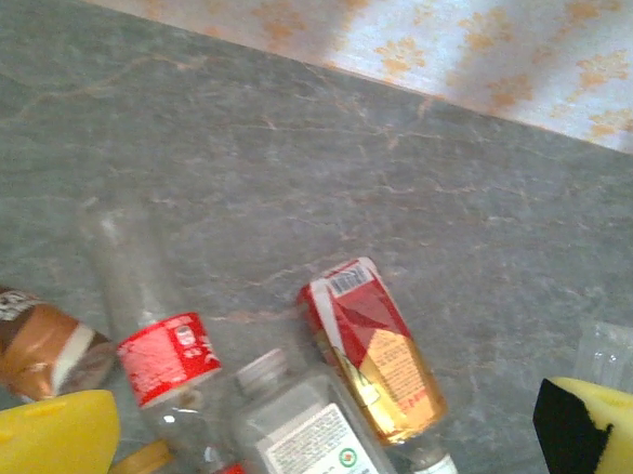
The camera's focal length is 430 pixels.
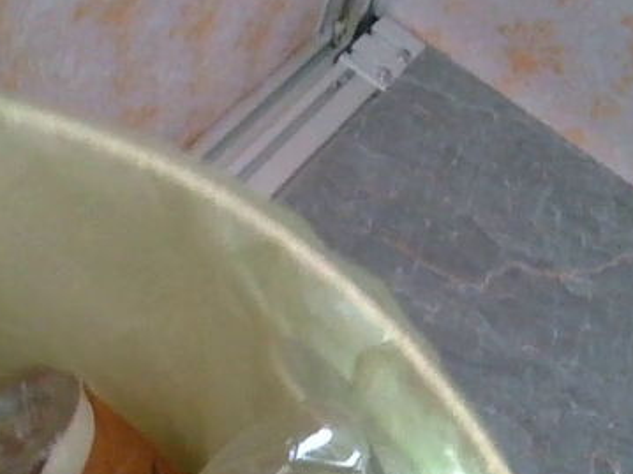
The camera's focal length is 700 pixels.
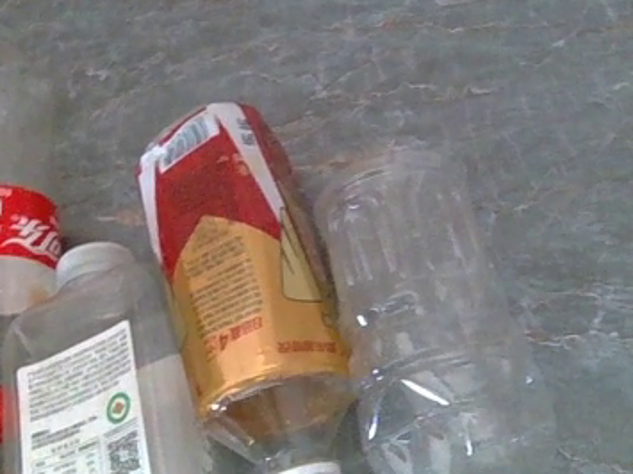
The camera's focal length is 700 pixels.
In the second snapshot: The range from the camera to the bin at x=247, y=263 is 0.140 m.
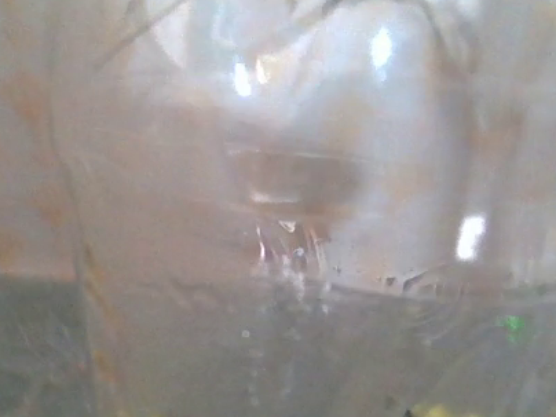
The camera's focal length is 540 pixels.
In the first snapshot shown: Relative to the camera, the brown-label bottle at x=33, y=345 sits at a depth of 0.268 m.
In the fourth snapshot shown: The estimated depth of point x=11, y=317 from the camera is 0.558 m.
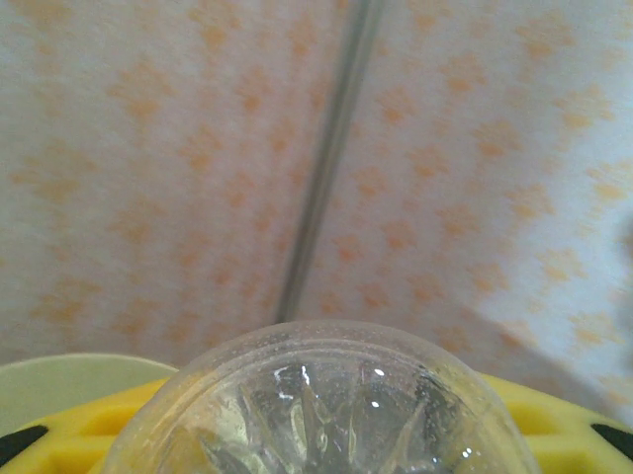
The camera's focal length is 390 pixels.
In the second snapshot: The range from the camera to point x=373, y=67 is 0.575 m.
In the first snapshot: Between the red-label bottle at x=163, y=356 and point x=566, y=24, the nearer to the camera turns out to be the red-label bottle at x=163, y=356.
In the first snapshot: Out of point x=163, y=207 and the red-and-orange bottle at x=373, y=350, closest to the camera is the red-and-orange bottle at x=373, y=350.
